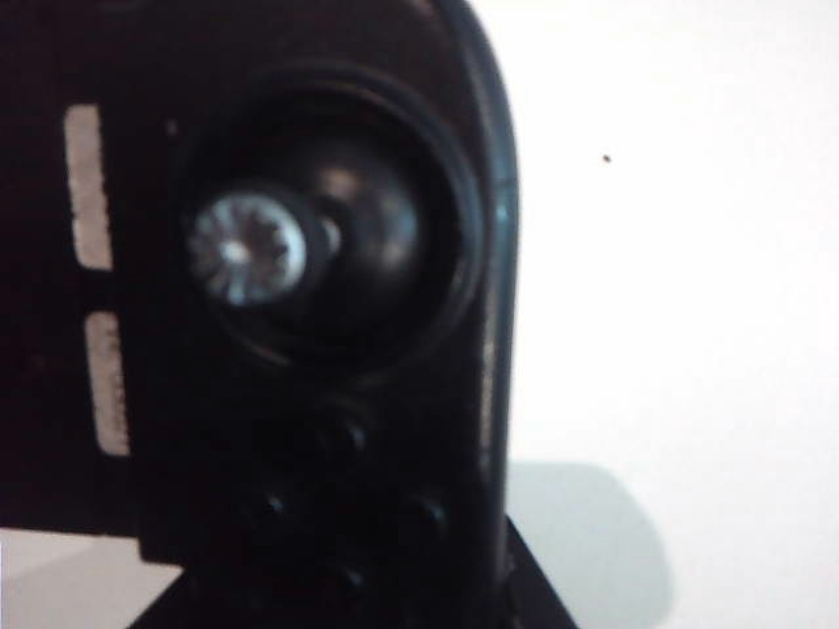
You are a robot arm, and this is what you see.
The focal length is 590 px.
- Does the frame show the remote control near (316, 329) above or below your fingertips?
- above
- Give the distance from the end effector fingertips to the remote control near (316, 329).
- about 0.044 metres
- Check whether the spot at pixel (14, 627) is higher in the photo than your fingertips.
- no
